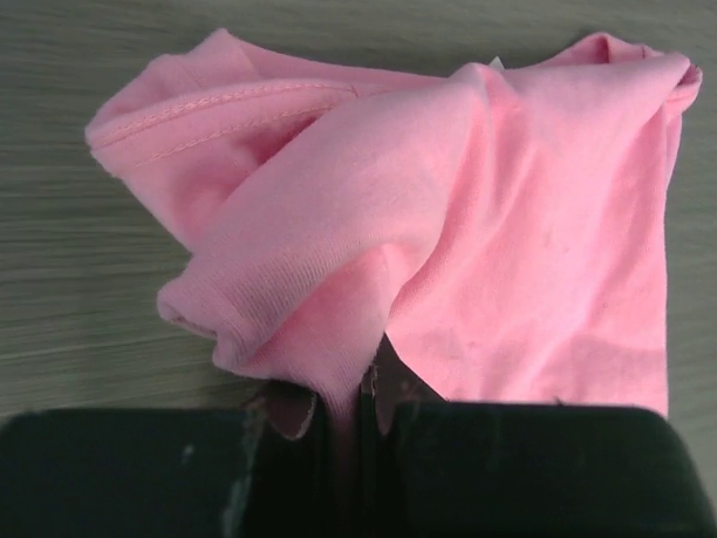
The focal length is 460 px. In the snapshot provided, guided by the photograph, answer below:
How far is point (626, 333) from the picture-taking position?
0.782 feet

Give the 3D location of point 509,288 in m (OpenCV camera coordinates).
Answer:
(0.066, 0.009, 0.201)

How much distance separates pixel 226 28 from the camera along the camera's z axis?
6.36 inches

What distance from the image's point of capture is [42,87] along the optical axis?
5.93 inches

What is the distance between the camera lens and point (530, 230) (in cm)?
19.7

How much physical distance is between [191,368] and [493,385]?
13.3 centimetres

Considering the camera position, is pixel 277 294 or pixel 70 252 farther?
pixel 70 252

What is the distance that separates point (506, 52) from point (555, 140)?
0.045 meters

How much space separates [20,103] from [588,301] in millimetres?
249

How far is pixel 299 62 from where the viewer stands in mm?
167

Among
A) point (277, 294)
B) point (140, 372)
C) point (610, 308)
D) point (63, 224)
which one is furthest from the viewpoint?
point (610, 308)

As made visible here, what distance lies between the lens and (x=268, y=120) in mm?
144

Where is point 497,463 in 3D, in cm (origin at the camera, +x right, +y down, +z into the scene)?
(1.0, 1.4, 3.2)

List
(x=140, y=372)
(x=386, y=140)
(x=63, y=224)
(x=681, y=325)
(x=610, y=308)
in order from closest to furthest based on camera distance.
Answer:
1. (x=386, y=140)
2. (x=63, y=224)
3. (x=140, y=372)
4. (x=610, y=308)
5. (x=681, y=325)

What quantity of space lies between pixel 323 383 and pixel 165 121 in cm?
9.2

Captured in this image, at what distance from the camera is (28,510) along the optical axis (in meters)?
0.029

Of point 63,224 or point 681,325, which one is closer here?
point 63,224

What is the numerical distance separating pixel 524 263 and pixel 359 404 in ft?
0.448

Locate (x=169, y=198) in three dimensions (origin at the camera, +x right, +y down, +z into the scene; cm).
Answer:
(-5.9, -2.2, 14.2)

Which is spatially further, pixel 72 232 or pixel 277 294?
pixel 72 232

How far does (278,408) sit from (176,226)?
8.7 cm

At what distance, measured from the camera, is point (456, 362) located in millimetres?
196

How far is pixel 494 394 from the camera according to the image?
0.210 meters
